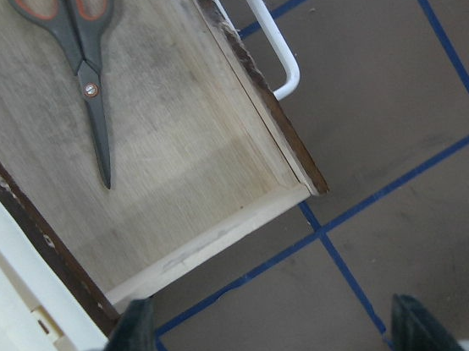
> Say whether I should move up or down, in my camera's view, to point at the scissors.
up
> Would you need to slide right to line up with the scissors?
no
> Estimate how much forward motion is left before the fingertips come level with the scissors.
165 mm
